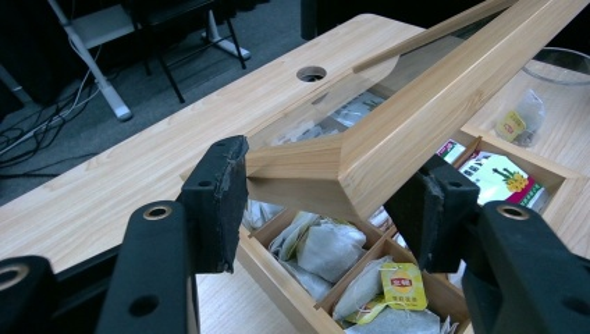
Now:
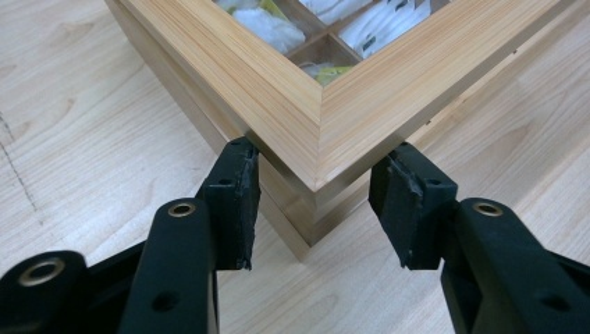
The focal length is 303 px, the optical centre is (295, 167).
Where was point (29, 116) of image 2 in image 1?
hidden
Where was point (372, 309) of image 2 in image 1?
out of view
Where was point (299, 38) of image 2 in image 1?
[362, 238]
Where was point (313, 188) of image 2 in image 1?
moved
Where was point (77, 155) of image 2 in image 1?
out of view
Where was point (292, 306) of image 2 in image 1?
out of view
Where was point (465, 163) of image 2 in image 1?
hidden
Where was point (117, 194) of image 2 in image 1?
out of view
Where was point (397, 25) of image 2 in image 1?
hidden
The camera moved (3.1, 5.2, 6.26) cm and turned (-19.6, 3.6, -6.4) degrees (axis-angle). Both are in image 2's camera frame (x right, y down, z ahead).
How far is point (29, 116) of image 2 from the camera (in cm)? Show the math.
Match in image 1: hidden, so can't triangulate
Depth by eye ≈ 22.0 cm
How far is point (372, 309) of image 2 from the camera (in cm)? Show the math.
Match in image 1: out of view, so can't triangulate
Depth by eye ≈ 17.8 cm
